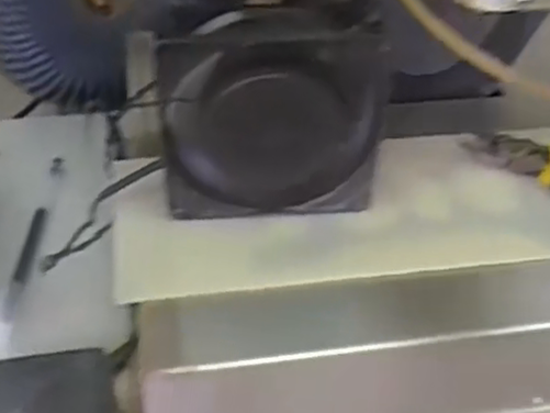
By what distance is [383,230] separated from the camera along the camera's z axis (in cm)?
35.0

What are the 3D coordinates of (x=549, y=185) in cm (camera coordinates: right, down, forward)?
(13.0, -1.0, 36.3)

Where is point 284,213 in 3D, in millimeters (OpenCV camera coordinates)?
(4, 3, 349)

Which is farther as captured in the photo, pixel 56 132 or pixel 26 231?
pixel 56 132

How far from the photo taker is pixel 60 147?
0.52 metres

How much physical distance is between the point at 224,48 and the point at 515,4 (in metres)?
0.11

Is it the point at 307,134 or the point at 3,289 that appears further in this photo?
the point at 3,289

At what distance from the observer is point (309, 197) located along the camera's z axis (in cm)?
34.4

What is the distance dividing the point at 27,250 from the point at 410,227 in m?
0.22

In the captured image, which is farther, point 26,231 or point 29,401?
point 26,231

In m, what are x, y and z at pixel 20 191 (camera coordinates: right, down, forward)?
(-0.161, -0.009, 0.491)

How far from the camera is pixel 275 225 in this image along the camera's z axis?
34.3 cm

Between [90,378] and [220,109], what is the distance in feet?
0.39

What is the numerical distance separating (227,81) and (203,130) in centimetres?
2.2

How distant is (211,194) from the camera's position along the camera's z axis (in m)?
0.34

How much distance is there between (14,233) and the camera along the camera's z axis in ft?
1.51

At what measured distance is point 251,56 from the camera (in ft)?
1.00

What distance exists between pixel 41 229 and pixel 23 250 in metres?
0.02

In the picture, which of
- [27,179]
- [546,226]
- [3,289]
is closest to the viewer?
[546,226]

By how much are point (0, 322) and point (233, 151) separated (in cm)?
17.2

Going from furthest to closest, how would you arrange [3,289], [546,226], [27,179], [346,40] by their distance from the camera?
[27,179]
[3,289]
[546,226]
[346,40]

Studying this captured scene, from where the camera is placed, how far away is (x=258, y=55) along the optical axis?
30.4 cm

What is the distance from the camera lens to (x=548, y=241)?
342 millimetres
